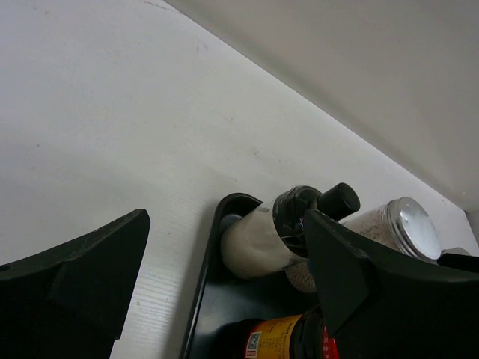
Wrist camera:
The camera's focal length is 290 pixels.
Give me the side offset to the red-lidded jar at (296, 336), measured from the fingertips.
45 mm to the right
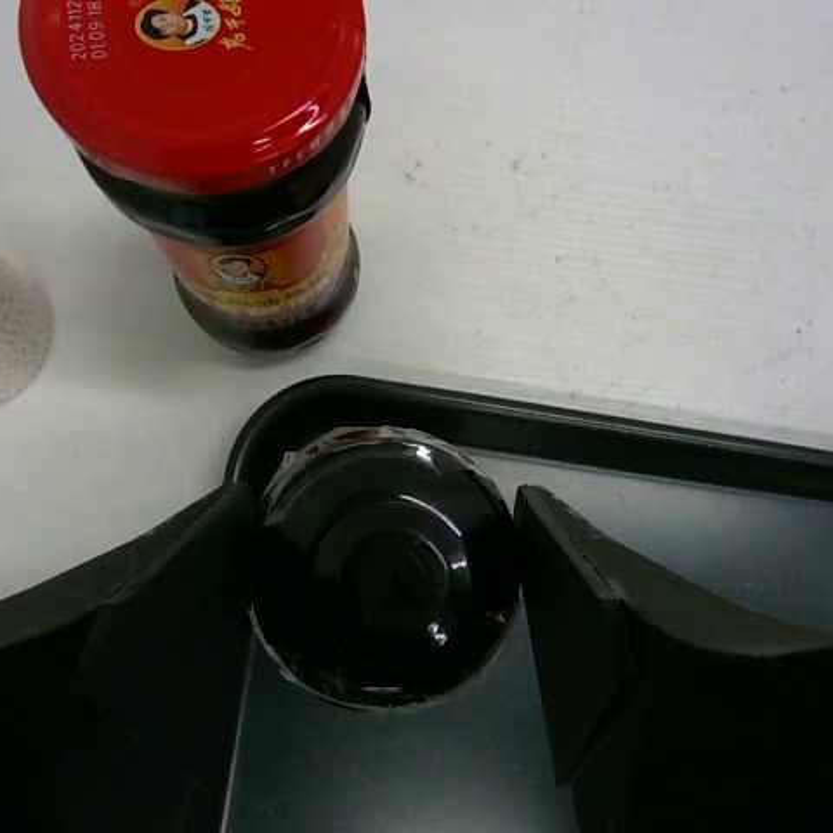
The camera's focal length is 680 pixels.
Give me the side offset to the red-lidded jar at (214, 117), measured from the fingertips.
31 mm to the left
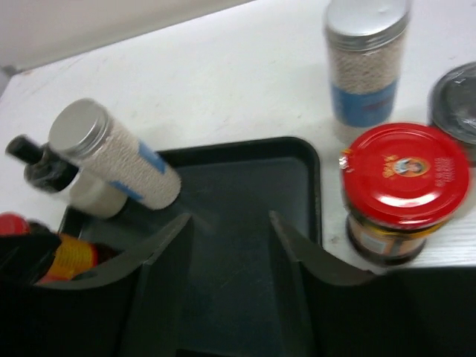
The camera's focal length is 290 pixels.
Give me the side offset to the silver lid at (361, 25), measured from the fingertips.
90 mm to the right
